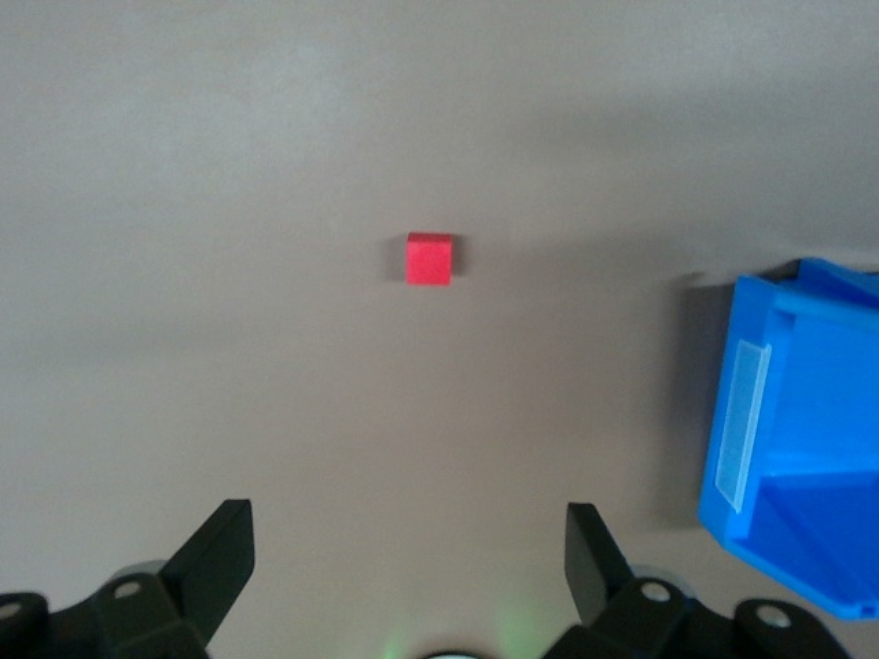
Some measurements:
(1) Set the gripper width for the red cube: how wide is it (centimetres)? No need to be exact. Format: JSON
Solution: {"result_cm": 3}
(2) Depth of the red cube from the viewer (centimetres)? No need to be exact. Format: JSON
Solution: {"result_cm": 40}
